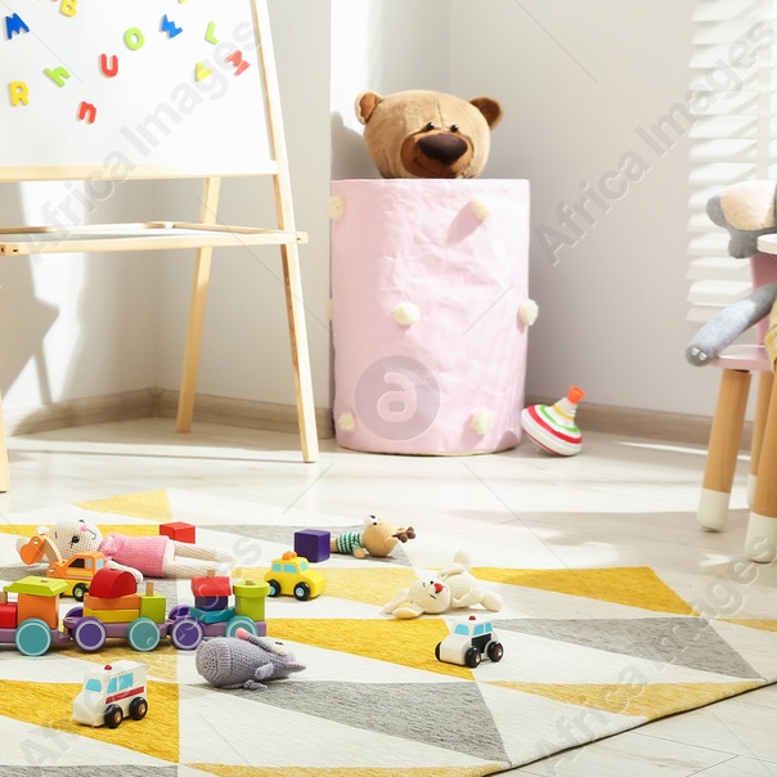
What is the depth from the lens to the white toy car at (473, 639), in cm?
216.8
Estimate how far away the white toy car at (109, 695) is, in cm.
192.8
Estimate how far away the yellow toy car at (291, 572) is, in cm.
249.8
